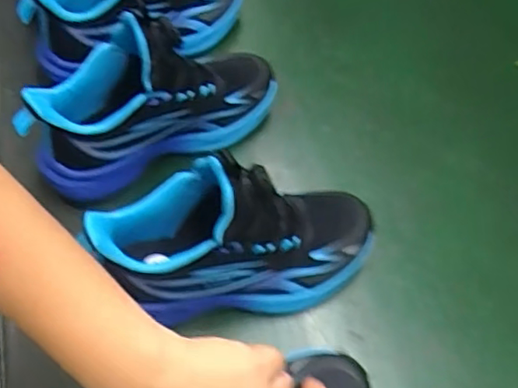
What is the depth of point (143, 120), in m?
0.476
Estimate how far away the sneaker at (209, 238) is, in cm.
44.7
